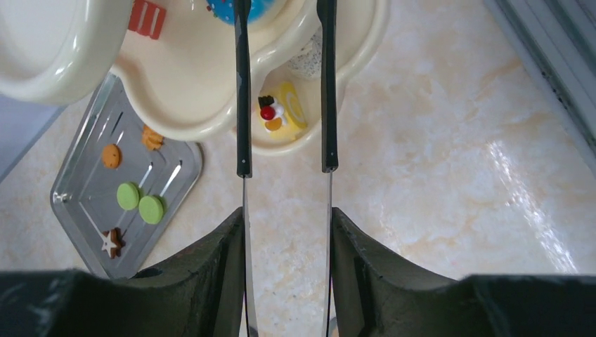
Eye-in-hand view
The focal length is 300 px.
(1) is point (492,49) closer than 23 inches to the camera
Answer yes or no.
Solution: Yes
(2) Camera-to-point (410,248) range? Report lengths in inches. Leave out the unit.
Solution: 12.1
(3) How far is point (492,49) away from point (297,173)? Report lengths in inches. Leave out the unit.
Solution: 8.9
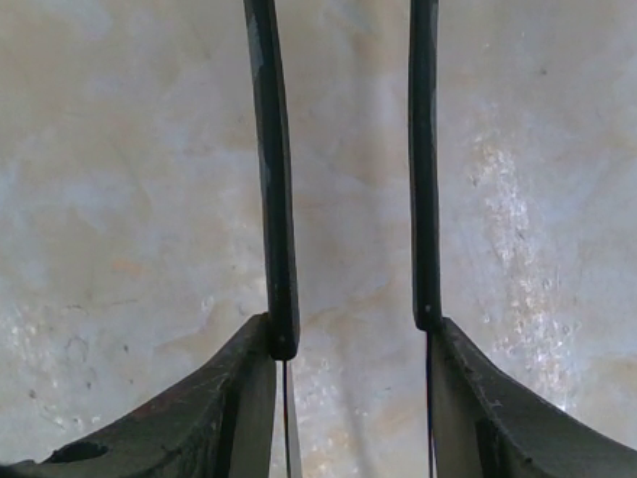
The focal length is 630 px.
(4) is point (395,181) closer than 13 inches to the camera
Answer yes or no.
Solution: Yes
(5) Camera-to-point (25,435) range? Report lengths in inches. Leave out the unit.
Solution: 8.5
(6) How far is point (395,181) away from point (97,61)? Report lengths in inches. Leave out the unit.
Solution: 3.8
